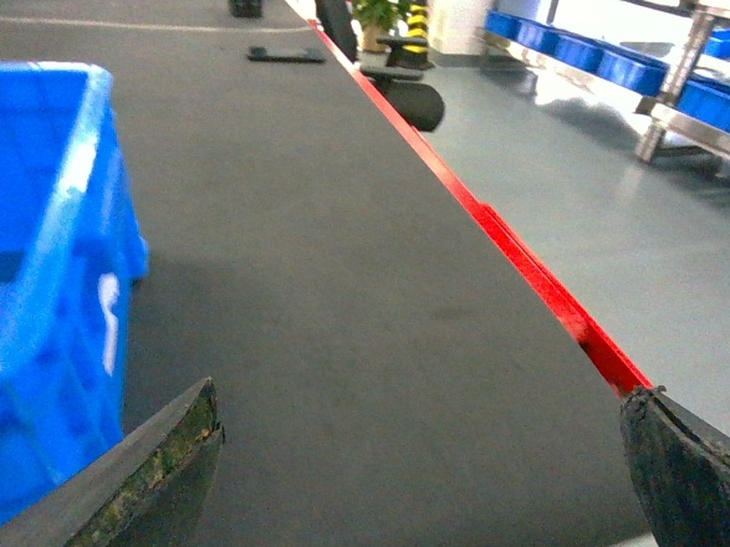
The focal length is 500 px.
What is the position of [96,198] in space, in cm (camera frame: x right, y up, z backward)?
(-15.4, 4.3, -28.9)

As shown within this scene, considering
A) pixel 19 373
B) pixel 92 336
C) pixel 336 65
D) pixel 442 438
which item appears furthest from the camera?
pixel 336 65

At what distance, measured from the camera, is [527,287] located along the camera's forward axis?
20.45 inches

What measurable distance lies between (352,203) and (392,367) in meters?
0.283

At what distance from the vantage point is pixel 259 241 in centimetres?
54.6

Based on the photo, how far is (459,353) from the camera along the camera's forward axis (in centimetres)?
43.4

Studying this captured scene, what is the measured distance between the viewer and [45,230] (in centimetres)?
22.9

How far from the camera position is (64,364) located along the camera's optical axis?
212 millimetres

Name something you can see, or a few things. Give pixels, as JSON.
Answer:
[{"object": "plant", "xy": [386, 3]}]

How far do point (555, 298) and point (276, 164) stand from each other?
42.4cm

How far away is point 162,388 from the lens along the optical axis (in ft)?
1.226

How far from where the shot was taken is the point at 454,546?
0.305 metres

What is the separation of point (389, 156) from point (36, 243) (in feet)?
1.990

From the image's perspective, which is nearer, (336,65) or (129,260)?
(129,260)

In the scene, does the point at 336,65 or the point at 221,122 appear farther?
the point at 336,65

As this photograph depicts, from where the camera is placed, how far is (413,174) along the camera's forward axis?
2.382 ft

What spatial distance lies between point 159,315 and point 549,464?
0.337 metres

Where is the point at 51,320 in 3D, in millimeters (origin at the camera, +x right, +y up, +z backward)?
(-126, -19, -202)
